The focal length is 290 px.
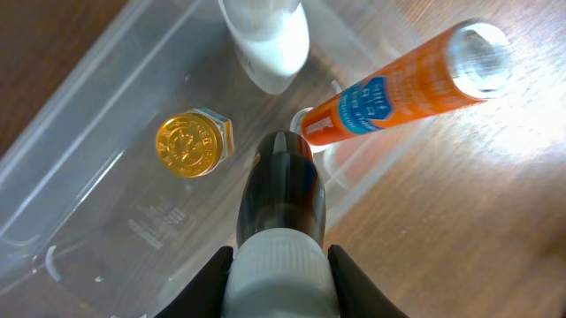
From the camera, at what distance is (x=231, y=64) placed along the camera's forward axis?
22.0 cm

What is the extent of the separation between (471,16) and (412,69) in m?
0.174

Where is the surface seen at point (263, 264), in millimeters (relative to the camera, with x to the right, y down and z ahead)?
(-5, 27, 74)

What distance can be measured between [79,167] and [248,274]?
22.2 cm

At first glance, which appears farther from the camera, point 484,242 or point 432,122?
point 484,242

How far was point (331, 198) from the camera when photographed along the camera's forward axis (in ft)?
0.794

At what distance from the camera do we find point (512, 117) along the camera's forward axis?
23.5cm

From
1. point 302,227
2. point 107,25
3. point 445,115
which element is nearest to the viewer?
point 302,227

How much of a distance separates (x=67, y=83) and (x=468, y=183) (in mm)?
335

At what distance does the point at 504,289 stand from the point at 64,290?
0.396m

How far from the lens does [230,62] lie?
0.220 m

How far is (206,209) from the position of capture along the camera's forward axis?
0.239m

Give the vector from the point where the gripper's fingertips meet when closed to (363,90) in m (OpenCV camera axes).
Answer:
(0.037, -0.065, 0.034)

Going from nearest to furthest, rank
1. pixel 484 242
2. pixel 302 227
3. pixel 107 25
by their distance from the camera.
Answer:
pixel 302 227 < pixel 107 25 < pixel 484 242

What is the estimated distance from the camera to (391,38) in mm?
221

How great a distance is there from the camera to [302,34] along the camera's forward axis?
12.6 cm

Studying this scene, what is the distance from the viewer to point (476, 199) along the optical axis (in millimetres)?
247

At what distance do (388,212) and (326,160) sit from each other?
0.072m

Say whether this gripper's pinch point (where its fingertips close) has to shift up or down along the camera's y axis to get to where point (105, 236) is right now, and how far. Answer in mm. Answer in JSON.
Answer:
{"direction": "down", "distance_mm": 31}

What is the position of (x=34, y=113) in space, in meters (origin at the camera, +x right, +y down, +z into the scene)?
(-0.195, -0.036, 0.221)

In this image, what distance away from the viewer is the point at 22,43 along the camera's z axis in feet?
0.699

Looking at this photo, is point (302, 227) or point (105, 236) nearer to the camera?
point (302, 227)

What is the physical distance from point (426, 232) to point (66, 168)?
0.307 m

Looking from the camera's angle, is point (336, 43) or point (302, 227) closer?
point (302, 227)

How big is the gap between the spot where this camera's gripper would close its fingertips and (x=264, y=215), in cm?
1.6

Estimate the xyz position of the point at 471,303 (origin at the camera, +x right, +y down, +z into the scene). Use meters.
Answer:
(0.175, 0.134, 0.264)

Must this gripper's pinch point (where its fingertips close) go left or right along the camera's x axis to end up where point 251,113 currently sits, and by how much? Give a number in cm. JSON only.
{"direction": "left", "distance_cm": 2.4}
